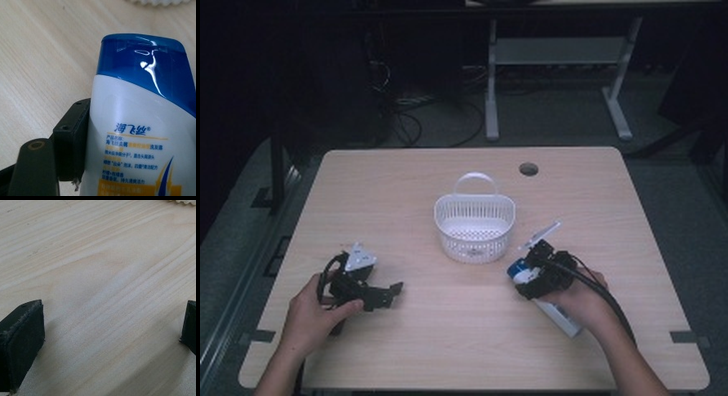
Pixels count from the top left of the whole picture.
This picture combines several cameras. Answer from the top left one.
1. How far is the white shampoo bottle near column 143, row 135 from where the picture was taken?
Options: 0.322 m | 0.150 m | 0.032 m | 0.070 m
0.070 m
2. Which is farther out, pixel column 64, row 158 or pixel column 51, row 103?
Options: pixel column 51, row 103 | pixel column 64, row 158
pixel column 51, row 103
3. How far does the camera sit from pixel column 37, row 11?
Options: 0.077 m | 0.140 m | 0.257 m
0.140 m
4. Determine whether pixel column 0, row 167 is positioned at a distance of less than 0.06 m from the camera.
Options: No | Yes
No
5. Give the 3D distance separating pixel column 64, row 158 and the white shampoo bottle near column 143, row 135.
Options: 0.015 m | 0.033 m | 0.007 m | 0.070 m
0.033 m
